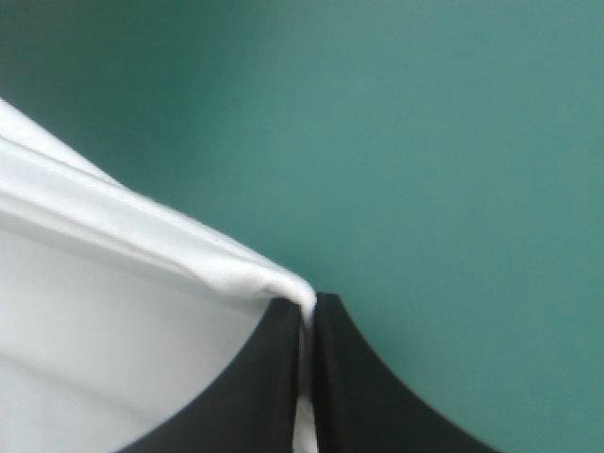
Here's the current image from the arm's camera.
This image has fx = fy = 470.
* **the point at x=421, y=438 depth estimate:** 2.5 inches.
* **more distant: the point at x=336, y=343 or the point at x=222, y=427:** The point at x=336, y=343.
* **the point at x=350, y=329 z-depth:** 3.9 inches.
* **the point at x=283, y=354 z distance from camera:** 3.5 inches.
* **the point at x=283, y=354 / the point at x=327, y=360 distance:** 0.3 inches.
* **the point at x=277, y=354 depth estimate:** 3.5 inches.
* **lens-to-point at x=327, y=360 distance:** 3.4 inches.
